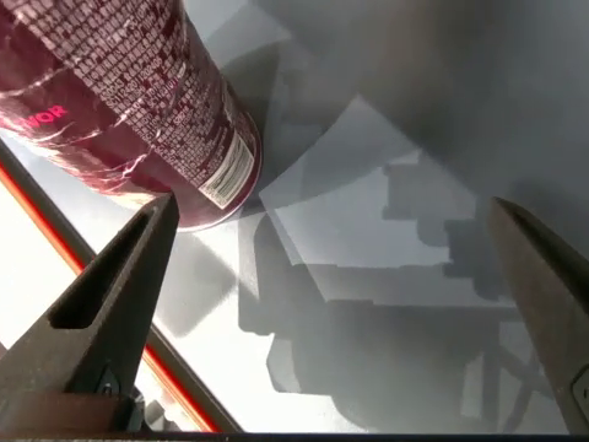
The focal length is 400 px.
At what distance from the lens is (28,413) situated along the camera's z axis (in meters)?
0.061

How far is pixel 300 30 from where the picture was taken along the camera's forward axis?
20.9 cm

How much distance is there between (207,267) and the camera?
0.191 metres

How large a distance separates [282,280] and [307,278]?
0.011 meters

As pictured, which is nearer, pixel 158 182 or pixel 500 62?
pixel 158 182

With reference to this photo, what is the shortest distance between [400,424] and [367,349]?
0.109 ft

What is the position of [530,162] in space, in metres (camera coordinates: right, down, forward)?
(0.111, -0.027, 0.185)

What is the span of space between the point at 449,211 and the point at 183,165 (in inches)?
4.79

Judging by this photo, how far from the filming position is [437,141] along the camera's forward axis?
0.192m

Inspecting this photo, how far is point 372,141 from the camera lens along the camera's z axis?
0.196 m

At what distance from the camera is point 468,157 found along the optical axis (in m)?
0.189

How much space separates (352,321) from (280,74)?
12.7 centimetres

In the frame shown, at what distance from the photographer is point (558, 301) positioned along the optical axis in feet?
0.284

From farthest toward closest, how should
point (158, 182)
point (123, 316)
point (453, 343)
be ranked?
point (453, 343)
point (158, 182)
point (123, 316)

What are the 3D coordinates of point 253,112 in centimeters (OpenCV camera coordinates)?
(-2.1, -5.5, 20.4)

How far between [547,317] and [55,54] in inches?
4.62

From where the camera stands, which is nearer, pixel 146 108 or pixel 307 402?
pixel 146 108

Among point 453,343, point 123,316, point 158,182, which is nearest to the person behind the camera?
point 123,316

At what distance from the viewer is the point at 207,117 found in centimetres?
12.6

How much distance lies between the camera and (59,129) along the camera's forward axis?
93 millimetres

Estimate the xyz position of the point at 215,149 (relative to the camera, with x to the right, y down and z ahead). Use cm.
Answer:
(-2.7, -2.5, 13.8)

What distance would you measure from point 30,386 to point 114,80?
62 millimetres

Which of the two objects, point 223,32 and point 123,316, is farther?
point 223,32
